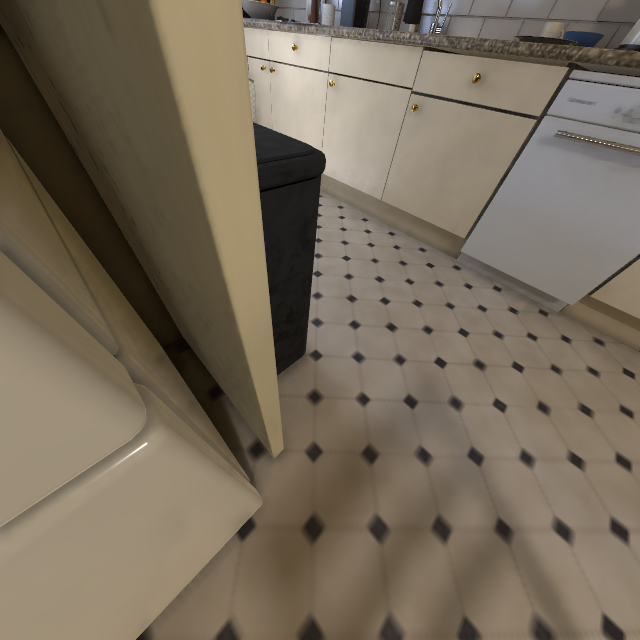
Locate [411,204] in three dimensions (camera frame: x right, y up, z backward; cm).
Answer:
(57.8, 72.9, -147.5)

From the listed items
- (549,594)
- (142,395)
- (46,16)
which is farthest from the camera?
(549,594)

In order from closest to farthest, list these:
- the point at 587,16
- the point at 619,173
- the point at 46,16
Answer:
1. the point at 46,16
2. the point at 619,173
3. the point at 587,16

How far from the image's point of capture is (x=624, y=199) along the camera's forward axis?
2.959ft

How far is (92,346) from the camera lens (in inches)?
3.95

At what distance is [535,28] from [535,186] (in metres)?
0.885

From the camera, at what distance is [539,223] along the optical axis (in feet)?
3.621

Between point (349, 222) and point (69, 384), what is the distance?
1.853 m

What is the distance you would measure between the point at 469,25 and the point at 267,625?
2650mm

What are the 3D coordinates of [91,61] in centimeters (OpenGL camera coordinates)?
(-15.5, 17.5, -15.8)

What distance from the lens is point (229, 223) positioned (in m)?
0.157

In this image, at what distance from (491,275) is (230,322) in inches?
65.70

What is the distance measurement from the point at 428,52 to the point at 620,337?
1.671m

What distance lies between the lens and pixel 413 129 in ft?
4.179

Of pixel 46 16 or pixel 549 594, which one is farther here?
pixel 549 594

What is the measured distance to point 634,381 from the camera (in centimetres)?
103.0

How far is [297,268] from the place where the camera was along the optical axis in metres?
0.583

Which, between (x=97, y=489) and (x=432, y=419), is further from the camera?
(x=432, y=419)

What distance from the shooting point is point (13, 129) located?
41.4cm

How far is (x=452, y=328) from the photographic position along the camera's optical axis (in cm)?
113.5

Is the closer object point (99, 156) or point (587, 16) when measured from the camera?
point (99, 156)

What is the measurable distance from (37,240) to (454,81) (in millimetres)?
1608

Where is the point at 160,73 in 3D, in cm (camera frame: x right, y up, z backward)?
(-7.1, 11.0, -10.4)
